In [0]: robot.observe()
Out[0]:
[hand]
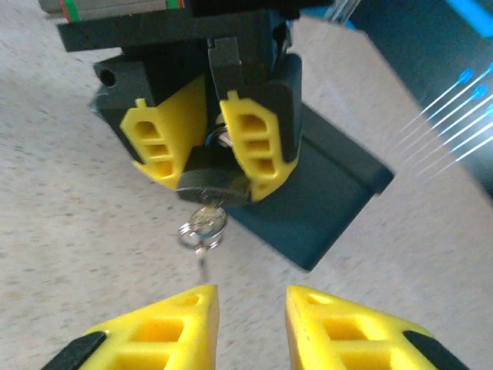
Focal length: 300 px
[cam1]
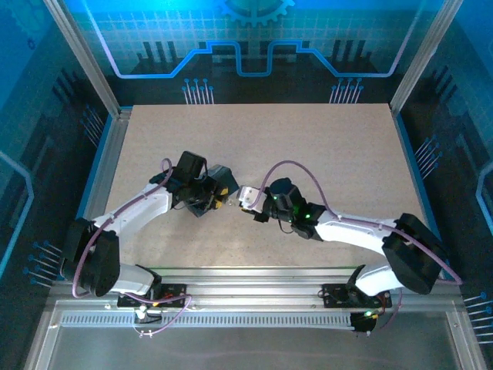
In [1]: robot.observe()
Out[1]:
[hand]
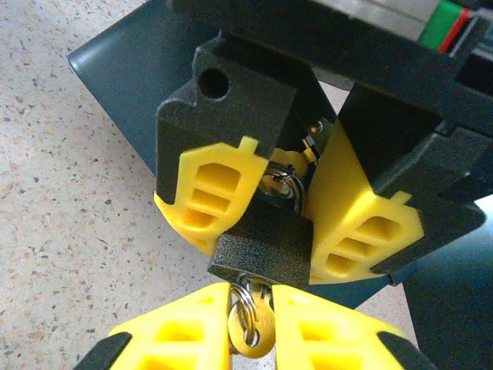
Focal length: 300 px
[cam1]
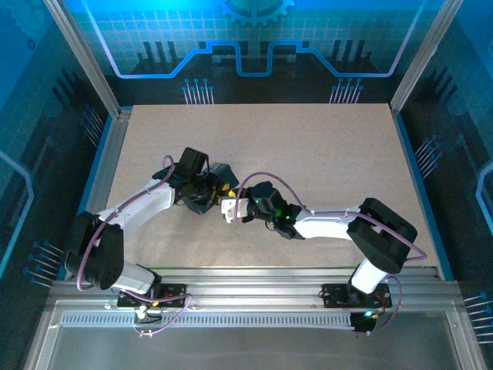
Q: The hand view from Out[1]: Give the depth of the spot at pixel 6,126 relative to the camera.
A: 16.1 cm
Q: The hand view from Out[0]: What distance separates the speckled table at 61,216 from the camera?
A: 21.9 cm
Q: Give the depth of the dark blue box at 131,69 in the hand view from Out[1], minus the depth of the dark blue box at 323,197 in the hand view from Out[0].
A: -5.1 cm
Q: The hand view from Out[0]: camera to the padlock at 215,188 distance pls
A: 13.1 cm
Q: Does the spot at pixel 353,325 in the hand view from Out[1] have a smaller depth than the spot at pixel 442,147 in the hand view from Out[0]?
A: yes
